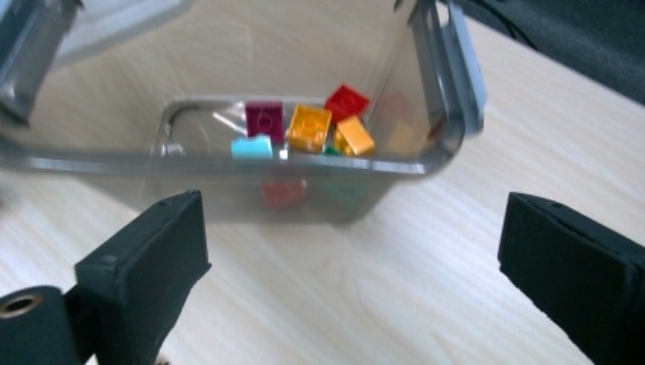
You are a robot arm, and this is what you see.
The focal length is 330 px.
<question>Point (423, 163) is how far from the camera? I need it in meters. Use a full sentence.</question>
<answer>The camera sees point (423, 163) at a depth of 0.156 meters.</answer>
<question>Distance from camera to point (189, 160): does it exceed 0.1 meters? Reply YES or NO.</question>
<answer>YES.</answer>
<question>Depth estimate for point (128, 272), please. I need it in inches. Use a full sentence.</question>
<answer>The camera sees point (128, 272) at a depth of 2.3 inches.</answer>
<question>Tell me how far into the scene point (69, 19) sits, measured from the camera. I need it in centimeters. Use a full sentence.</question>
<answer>From the lens, point (69, 19) is about 20.6 centimeters away.</answer>
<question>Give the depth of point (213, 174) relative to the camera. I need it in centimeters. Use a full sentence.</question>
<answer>The estimated depth of point (213, 174) from the camera is 14.6 centimeters.</answer>
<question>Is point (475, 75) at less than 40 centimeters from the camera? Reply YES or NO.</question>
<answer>YES.</answer>
